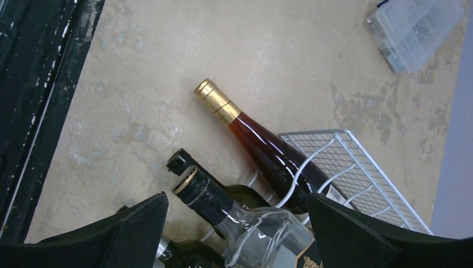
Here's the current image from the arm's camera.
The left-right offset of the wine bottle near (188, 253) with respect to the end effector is 6 cm to the left.
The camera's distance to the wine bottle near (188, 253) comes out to 29 cm.
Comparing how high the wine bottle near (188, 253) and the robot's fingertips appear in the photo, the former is lower.
